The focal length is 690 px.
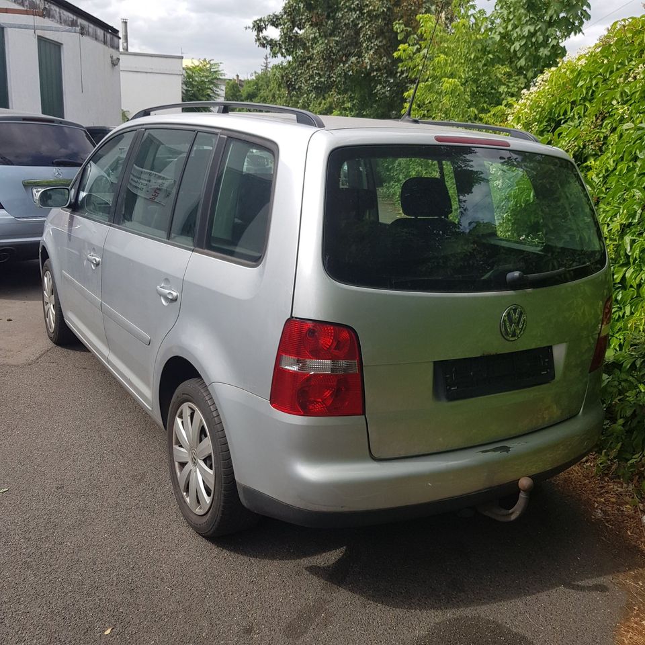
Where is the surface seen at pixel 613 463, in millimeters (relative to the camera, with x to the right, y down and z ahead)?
(1618, 787, 3814)

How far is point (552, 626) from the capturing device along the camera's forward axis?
8.57 ft

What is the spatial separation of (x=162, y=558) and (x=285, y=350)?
119 centimetres

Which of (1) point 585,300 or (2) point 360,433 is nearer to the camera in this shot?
(2) point 360,433

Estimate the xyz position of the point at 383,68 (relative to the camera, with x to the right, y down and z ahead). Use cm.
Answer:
(198, -828, 2230)

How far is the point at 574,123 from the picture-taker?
491 cm

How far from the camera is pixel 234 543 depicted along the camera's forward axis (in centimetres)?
303

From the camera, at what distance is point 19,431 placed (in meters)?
4.10

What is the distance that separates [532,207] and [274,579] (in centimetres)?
188

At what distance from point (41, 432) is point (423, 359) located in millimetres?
2664

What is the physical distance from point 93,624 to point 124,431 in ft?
5.72

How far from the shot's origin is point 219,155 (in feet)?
9.95

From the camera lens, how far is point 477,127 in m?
3.39

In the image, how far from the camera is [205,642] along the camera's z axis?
2455 mm

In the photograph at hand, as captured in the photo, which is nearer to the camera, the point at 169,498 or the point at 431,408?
the point at 431,408

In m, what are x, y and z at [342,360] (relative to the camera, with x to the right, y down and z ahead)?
(0.07, 0.13, 2.36)

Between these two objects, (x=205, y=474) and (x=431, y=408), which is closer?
(x=431, y=408)

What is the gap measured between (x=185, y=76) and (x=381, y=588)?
2728 inches

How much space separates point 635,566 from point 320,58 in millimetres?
22796

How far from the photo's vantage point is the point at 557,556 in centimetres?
307

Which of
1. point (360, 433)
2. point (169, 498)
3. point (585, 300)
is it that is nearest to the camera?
point (360, 433)

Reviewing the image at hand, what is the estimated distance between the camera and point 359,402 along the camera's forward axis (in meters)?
2.39

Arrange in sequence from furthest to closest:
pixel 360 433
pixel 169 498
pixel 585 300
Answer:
pixel 169 498 → pixel 585 300 → pixel 360 433
